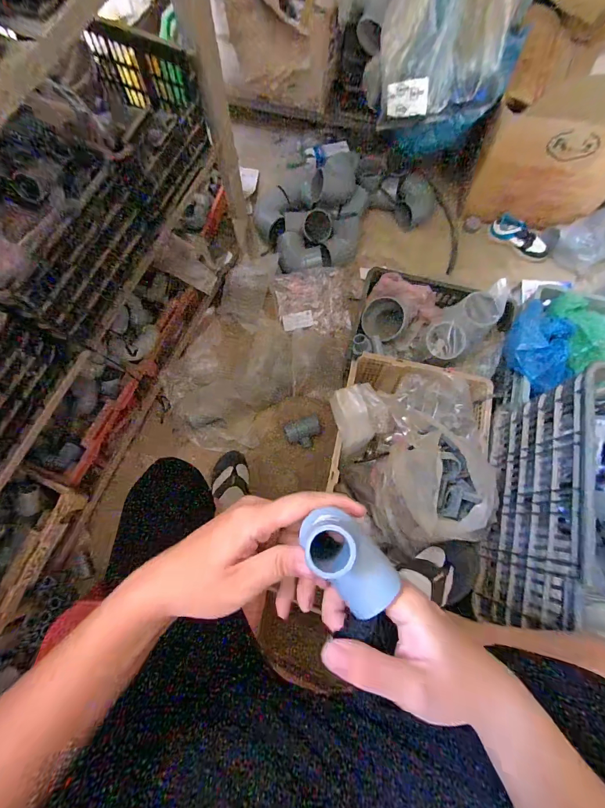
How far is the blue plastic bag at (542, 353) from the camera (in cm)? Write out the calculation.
Opposite edges: (537, 298), (537, 395)
True span ≈ 23.7 cm
Apparent span = 395 - 298 = 97 px
Focal length ≈ 330 px
Distance from the camera = focal length * true span / apparent span = 330 * 23.7 / 97 = 80.6 cm
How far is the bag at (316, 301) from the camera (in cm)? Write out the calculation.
Opposite edges: (273, 293), (360, 293)
True span ≈ 29.5 cm
Apparent span = 360 - 273 = 87 px
Distance from the camera = focal length * true span / apparent span = 330 * 29.5 / 87 = 111.9 cm
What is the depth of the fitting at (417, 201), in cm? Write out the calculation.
Opposite edges: (414, 172), (414, 229)
True span ≈ 20.0 cm
Apparent span = 229 - 172 = 57 px
Distance from the camera = focal length * true span / apparent span = 330 * 20.0 / 57 = 115.8 cm
